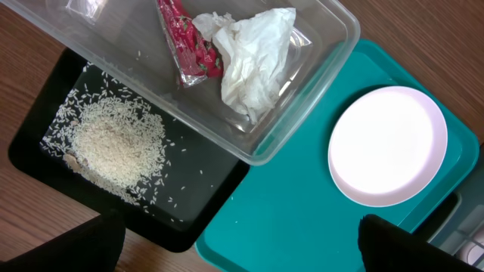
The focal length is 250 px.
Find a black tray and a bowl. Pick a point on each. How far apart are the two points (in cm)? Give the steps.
Black tray: at (175, 234), depth ~ 39.0 cm
Bowl: at (389, 136), depth ~ 38.1 cm
Difference in the image plane ~ 37.0 cm
Depth difference = 39.0 - 38.1 = 0.9 cm
Straight-line distance = sqrt(difference in the image plane**2 + depth difference**2) = sqrt(37.0**2 + 0.9**2) = 37.0 cm
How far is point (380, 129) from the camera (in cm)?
37.7
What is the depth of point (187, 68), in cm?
30.4
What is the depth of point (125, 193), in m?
0.374
